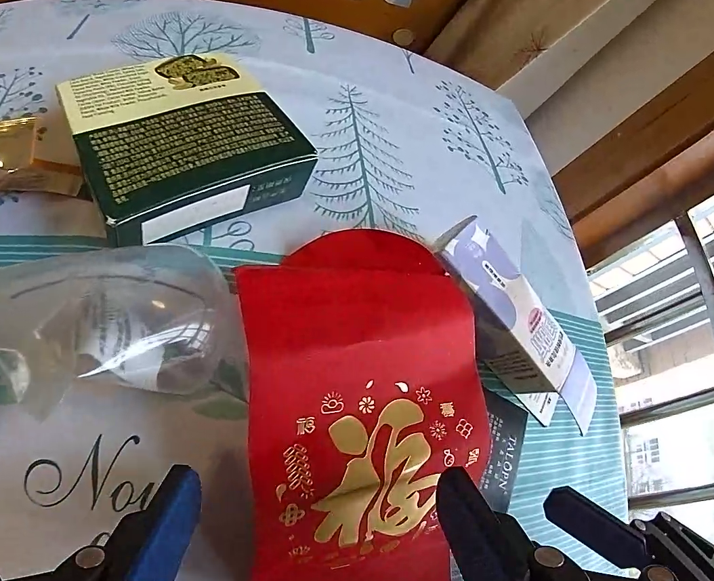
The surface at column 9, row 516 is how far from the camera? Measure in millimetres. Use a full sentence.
In this image, the depth of the surface at column 9, row 516 is roughly 85 millimetres.

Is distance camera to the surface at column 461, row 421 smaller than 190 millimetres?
yes

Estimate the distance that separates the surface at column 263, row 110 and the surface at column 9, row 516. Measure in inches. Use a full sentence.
Taking depth into account, the surface at column 263, row 110 and the surface at column 9, row 516 are 7.4 inches apart.

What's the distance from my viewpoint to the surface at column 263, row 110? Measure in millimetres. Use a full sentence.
The distance between the lens and the surface at column 263, row 110 is 167 millimetres.

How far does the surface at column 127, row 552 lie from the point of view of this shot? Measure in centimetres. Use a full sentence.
From the lens, the surface at column 127, row 552 is about 6.1 centimetres away.

